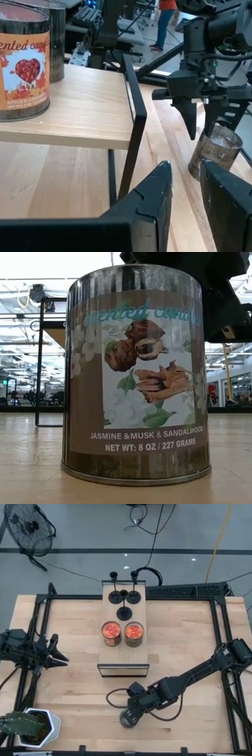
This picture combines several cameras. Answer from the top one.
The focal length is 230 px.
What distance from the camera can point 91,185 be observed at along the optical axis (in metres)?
0.37

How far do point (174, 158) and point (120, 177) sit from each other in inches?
5.03

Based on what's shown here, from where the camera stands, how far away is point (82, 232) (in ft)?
0.12

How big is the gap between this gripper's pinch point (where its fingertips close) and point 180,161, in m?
0.36

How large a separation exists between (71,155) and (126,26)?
93.6cm

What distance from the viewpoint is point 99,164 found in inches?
16.19

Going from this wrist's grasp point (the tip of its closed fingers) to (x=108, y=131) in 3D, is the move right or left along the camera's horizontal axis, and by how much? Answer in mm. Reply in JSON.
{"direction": "left", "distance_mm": 45}

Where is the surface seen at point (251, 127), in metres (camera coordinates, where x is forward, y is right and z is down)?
(2.310, 1.379, 0.019)

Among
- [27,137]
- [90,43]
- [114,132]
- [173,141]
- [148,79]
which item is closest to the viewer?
[27,137]

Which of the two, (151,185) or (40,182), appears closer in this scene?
(151,185)

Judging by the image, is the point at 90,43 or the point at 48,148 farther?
the point at 90,43

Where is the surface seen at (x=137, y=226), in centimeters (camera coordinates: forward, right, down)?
(3.7, 0.2, 1.6)

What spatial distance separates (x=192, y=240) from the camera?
305 mm

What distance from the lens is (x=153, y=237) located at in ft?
0.17

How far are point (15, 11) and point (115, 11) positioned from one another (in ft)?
1.50

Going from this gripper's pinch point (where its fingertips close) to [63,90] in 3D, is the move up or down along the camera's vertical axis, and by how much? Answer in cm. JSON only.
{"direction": "up", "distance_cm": 6.4}

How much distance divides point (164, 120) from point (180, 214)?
291 mm

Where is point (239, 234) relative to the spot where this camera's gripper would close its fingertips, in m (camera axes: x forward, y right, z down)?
(-0.047, 0.004, 0.010)

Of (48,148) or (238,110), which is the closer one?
(48,148)

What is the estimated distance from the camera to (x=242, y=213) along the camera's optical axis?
57 mm

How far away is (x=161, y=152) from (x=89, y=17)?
2.724ft

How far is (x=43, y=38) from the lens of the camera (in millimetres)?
211

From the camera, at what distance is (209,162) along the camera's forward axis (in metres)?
0.10

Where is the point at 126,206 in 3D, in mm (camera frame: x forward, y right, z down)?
(64, 0, 22)

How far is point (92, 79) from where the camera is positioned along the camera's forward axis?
344 millimetres

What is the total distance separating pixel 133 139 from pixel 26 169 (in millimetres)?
225

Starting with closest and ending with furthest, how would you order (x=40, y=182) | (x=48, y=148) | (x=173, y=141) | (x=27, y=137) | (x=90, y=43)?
(x=27, y=137) < (x=40, y=182) < (x=48, y=148) < (x=173, y=141) < (x=90, y=43)
